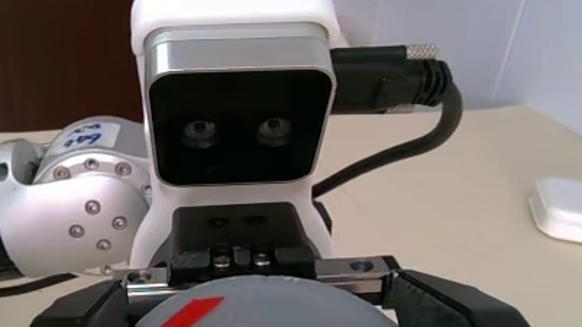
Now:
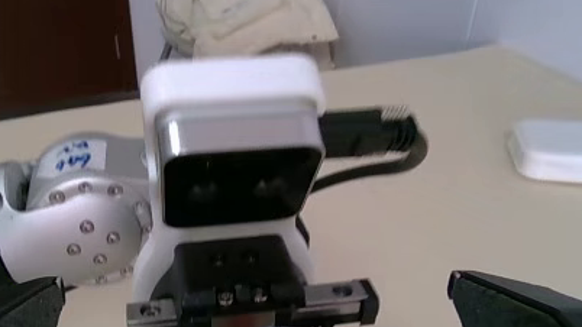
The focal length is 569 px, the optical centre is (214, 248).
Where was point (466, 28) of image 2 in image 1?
[494, 87]
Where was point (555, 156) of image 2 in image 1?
[577, 216]
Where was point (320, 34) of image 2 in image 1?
hidden
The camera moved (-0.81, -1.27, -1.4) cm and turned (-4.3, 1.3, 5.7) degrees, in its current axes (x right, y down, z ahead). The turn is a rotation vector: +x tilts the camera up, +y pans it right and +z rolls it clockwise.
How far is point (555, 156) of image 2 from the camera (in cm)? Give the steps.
Same point in image 1: (577, 216)
Lens distortion: too large to triangulate
Depth ≈ 50.2 cm
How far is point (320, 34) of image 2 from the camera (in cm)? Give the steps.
Same point in image 1: hidden, so can't triangulate
Depth ≈ 114.7 cm
